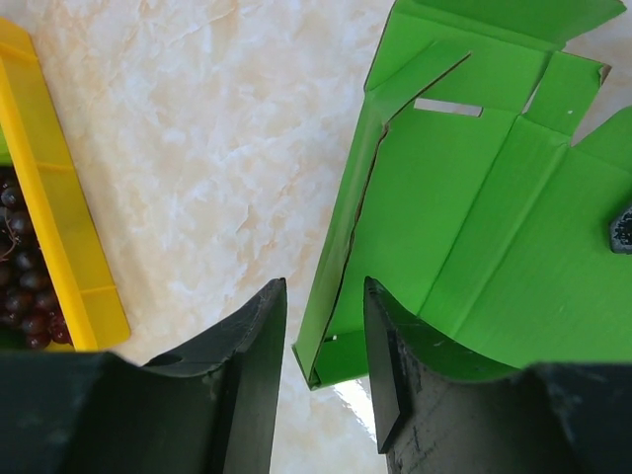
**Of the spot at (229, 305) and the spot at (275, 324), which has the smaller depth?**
the spot at (275, 324)

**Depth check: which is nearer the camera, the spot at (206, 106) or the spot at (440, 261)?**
the spot at (440, 261)

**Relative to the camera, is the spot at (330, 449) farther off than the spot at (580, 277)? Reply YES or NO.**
YES

